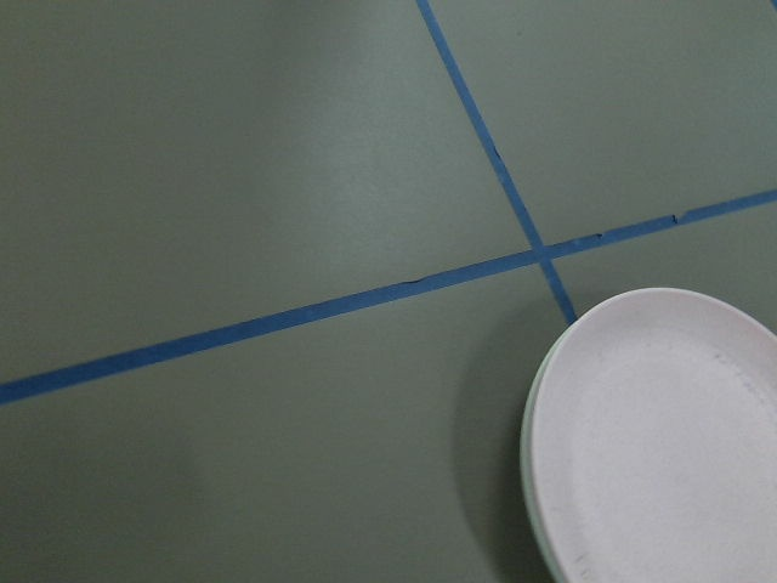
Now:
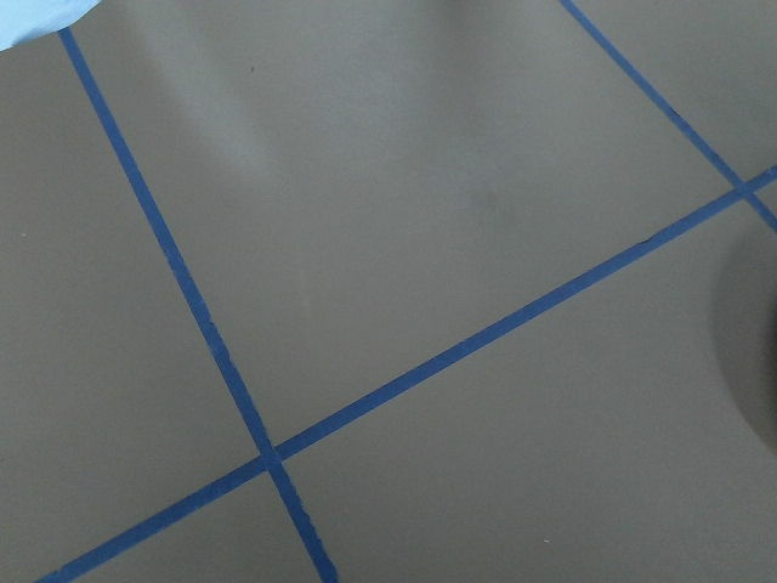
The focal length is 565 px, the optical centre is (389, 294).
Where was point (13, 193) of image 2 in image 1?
out of view
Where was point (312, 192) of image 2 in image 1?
out of view
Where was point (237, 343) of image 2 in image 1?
out of view
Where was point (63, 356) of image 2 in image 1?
out of view
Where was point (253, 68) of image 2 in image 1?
out of view
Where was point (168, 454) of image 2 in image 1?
out of view
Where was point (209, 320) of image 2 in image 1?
out of view
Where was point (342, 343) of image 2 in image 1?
out of view
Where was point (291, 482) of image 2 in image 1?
out of view
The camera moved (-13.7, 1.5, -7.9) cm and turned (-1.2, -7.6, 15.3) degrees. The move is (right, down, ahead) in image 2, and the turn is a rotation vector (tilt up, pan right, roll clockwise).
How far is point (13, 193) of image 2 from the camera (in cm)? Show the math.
In image 1: out of view, so can't triangulate
Estimated depth ≈ 41.2 cm
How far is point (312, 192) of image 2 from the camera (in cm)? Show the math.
In image 1: out of view, so can't triangulate
Estimated depth ≈ 42.1 cm
